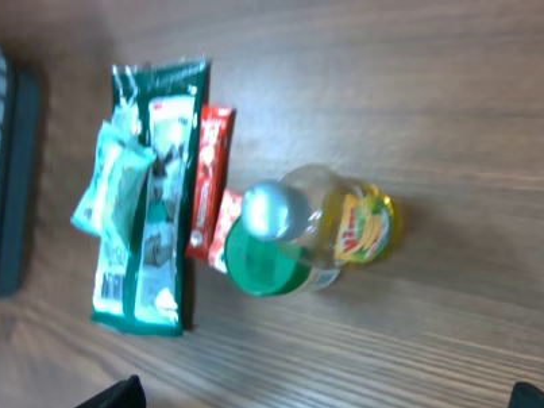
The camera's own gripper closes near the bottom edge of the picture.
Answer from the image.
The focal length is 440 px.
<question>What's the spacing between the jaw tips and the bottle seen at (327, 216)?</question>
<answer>6.4 inches</answer>
